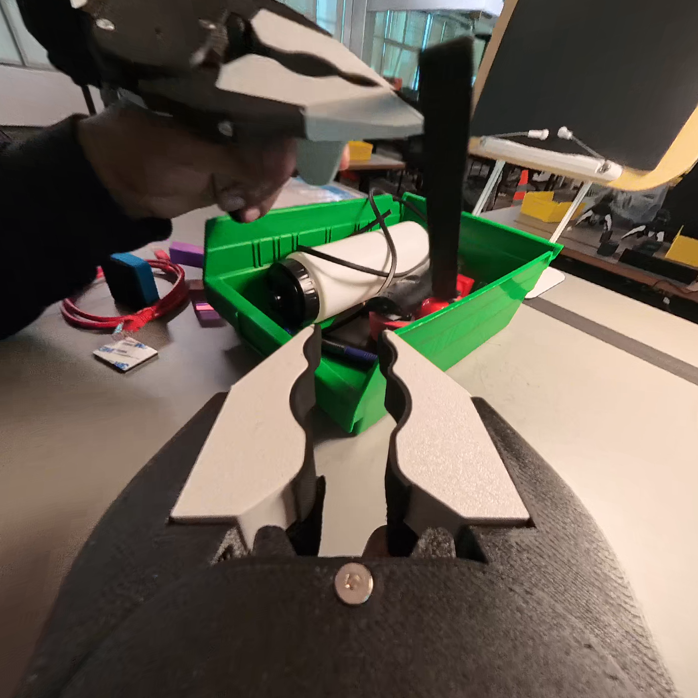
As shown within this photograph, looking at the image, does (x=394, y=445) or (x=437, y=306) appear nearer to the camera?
(x=394, y=445)

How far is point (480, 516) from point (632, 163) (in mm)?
556

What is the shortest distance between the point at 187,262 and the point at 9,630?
1.099ft

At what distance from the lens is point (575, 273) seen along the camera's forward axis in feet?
5.043

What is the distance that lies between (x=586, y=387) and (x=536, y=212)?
6.194 ft

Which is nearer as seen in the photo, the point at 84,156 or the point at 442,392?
the point at 442,392

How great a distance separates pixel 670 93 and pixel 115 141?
0.577m

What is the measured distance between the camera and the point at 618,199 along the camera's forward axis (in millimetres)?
1938

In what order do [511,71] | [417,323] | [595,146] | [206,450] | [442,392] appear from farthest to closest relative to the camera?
[511,71]
[595,146]
[417,323]
[442,392]
[206,450]

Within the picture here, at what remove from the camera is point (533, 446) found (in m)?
0.253

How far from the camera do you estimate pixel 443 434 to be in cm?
8.2

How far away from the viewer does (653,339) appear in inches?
16.31

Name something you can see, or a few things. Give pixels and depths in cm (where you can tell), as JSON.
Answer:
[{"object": "black strap", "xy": [442, 164], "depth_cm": 16.3}, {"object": "tabletop", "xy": [594, 414], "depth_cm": 29.0}, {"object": "green bin", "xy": [469, 326]}]

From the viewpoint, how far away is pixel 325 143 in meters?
0.183

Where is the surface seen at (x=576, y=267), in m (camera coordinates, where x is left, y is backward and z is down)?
(-1.083, -1.534, -0.379)

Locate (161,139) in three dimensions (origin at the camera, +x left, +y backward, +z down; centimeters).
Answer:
(10.2, -18.4, -11.3)

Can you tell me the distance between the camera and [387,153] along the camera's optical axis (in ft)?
16.648

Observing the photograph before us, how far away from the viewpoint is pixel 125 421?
0.763 feet
